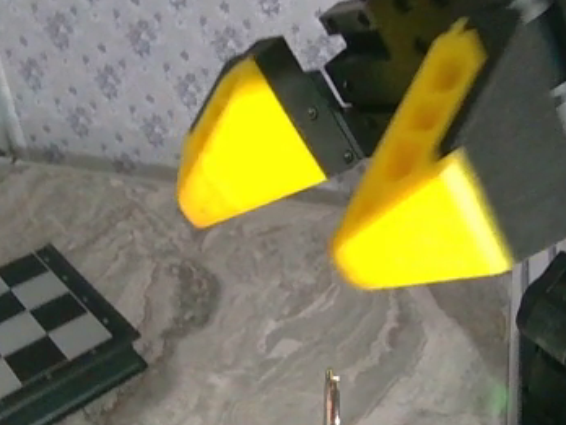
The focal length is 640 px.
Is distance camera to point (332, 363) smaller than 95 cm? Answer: Yes.
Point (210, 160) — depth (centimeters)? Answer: 23.6
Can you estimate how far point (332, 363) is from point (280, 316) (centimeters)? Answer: 7.8
